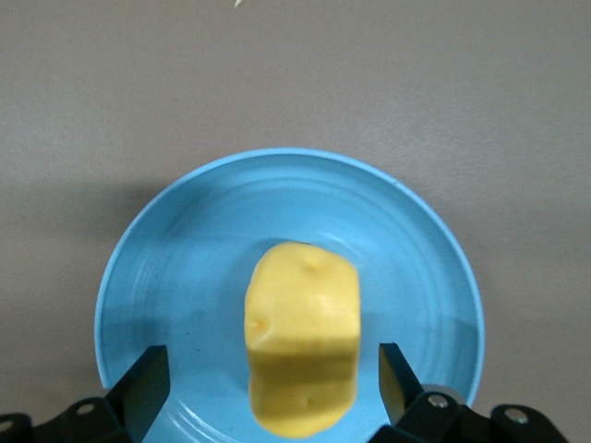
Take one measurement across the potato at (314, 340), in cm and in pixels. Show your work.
Actual size ≈ 5.3 cm
Edges: (245, 340), (360, 340)
Size in pixels = 360 − 245 = 115 px
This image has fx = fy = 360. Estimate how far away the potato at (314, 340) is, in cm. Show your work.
Depth = focal length × actual size ÷ size in pixels = 360 × 5.3 ÷ 115 = 16.6 cm
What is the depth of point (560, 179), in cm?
19.0
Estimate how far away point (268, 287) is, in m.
0.17
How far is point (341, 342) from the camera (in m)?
0.16
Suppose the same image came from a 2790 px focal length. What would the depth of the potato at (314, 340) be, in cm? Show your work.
Depth = focal length × actual size ÷ size in pixels = 2790 × 5.3 ÷ 115 = 128.6 cm
